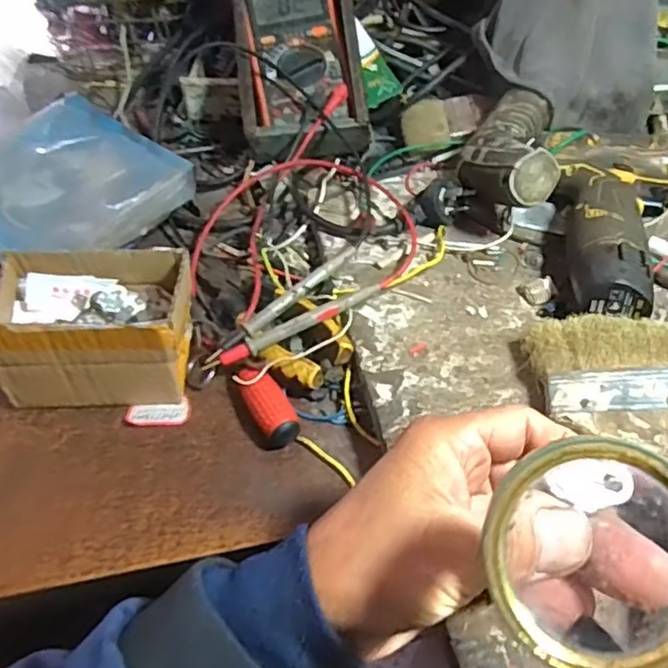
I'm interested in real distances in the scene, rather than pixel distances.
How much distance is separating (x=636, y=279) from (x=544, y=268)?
0.082 m

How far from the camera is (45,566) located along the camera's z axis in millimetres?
343

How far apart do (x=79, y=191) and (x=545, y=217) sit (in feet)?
1.252

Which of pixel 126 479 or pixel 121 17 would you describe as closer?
pixel 126 479

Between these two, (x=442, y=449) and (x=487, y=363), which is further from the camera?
(x=487, y=363)

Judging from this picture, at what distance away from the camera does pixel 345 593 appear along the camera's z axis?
23.3cm

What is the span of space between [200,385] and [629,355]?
0.266 metres

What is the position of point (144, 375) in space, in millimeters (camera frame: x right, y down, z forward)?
(-112, 24, 386)

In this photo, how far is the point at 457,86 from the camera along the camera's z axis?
25.02 inches

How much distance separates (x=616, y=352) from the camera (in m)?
0.347

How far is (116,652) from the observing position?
0.802ft

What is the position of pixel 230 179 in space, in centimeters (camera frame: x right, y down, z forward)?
(-9.2, -14.0, 57.1)

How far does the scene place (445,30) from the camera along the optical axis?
2.055ft

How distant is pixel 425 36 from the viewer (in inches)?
25.36

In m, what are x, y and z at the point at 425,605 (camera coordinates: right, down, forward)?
(0.034, 0.099, 0.230)

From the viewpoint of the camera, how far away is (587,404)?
33.2 cm

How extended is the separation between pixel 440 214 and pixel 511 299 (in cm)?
8.9

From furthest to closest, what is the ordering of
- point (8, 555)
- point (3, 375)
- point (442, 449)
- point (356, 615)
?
point (3, 375) → point (8, 555) → point (442, 449) → point (356, 615)

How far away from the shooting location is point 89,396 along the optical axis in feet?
1.309

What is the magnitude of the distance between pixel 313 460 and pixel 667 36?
498 millimetres

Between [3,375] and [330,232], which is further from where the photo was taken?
[330,232]

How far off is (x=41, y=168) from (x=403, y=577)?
1.555 feet

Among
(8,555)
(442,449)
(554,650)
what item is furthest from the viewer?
(8,555)
